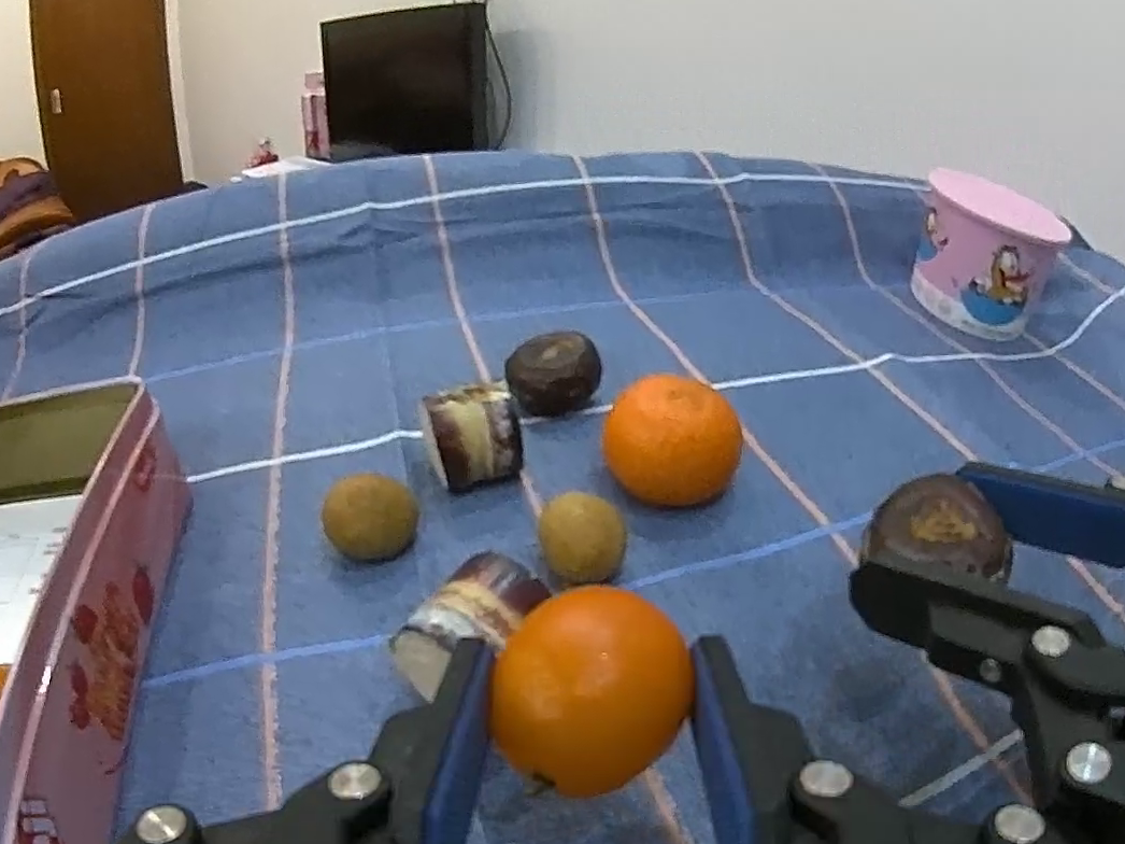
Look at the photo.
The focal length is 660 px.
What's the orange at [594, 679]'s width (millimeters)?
33
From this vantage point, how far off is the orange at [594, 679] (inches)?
4.1
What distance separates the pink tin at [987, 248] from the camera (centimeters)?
31.8
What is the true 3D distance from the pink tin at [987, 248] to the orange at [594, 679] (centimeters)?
36.2
